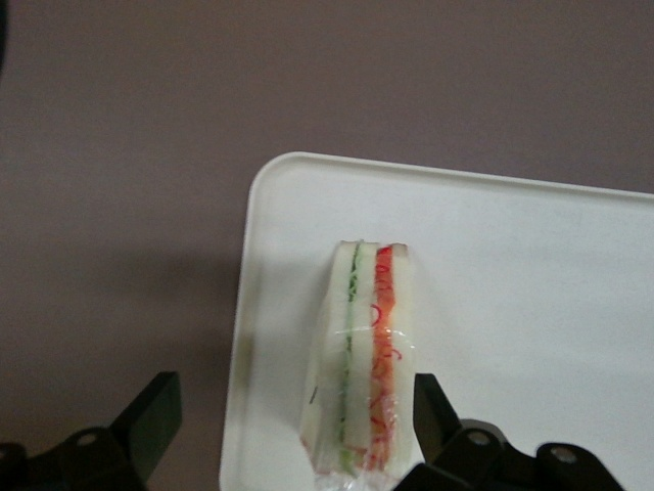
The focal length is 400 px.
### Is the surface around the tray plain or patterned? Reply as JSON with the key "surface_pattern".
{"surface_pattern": "plain"}

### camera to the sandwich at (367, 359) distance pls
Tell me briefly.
The camera is 20.7 cm from the sandwich at (367, 359).

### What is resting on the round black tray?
The tray is white and rectangular; a wrapped sandwich rests on it.

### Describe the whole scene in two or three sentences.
A wrapped sandwich with green and red layers lies on a white tray with rounded corners. The tray sits on a plain brownish-grey surface. Two black gripper fingers reach in from the bottom of the view.

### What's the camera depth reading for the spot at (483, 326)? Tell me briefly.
About 28.4 cm.

